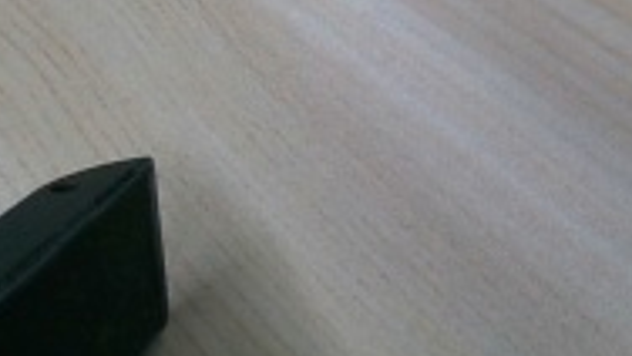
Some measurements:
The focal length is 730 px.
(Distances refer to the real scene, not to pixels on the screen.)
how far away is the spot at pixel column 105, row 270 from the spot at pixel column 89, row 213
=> 0.6 centimetres
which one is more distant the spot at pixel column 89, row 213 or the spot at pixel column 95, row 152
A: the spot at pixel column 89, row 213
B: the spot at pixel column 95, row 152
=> B
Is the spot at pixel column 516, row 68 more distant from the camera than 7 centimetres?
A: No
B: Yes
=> B
